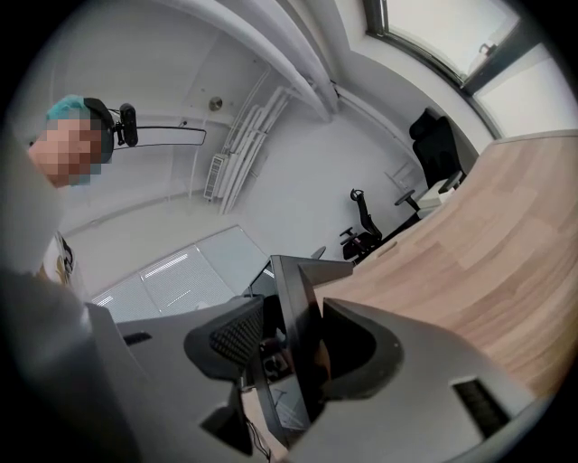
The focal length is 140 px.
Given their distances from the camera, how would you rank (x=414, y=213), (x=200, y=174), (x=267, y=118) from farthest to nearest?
(x=200, y=174), (x=267, y=118), (x=414, y=213)

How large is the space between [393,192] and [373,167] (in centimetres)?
46.2

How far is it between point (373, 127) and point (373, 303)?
228.0cm

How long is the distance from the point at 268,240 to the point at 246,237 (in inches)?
20.83

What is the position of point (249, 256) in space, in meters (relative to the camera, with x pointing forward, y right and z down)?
(2.812, -0.877, 0.506)

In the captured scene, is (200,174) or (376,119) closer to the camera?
(376,119)

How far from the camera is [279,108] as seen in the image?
5.766 feet

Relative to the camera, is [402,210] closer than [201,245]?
Yes

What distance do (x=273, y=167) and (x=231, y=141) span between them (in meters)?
0.929

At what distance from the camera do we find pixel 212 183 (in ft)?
7.458

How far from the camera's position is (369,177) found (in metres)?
1.799

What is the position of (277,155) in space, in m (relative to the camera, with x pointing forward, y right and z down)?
(2.397, -0.253, -1.479)

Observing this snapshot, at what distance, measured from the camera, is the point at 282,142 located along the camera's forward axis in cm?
226.8

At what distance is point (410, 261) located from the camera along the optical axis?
34.4 cm

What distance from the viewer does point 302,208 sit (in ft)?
8.203

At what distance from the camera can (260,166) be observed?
2665mm

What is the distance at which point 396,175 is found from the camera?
61.94 inches

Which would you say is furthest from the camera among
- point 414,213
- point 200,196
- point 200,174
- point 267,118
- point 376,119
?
point 200,196

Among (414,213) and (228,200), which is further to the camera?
(228,200)

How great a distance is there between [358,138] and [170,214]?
363.1 cm

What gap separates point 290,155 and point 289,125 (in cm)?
57.7

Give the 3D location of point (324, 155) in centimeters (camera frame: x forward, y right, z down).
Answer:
(201.2, 54.7, -125.8)

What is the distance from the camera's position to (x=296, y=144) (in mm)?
2160
